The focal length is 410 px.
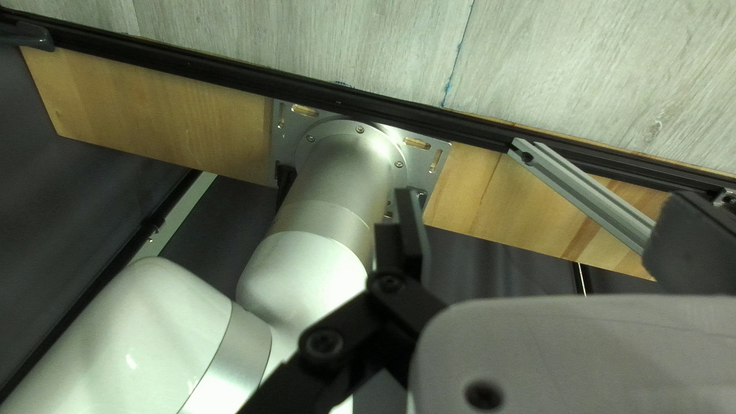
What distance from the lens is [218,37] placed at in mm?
396

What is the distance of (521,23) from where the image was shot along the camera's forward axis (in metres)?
0.33

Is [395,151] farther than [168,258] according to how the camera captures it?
Yes

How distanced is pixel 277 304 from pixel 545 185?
0.980 ft

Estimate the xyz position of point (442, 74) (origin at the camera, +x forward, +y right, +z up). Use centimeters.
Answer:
(37.4, 7.0, 11.9)

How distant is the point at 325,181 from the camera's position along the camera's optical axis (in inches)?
13.90

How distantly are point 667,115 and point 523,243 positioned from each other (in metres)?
0.19

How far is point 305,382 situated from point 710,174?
44.0 centimetres

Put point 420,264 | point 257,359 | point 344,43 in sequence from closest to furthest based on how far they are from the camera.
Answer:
1. point 420,264
2. point 257,359
3. point 344,43

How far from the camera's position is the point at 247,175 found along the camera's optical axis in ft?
1.66

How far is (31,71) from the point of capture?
0.47 m

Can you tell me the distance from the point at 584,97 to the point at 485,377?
0.36 metres

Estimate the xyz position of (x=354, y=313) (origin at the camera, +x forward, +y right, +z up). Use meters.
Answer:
(0.104, -0.003, -0.027)

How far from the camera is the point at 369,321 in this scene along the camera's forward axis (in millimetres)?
102

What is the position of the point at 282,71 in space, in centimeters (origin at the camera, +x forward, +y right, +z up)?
(40.6, -8.1, 13.3)

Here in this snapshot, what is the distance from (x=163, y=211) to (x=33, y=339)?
0.26 metres

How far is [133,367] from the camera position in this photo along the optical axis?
0.671 feet

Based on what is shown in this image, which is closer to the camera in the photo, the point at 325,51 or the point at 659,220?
the point at 659,220

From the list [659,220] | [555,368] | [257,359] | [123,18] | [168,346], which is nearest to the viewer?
[555,368]

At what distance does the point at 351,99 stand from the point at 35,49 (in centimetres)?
35.6

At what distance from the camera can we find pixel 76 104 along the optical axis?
492mm

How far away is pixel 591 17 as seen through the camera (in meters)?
0.32

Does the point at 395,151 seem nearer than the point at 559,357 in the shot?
No
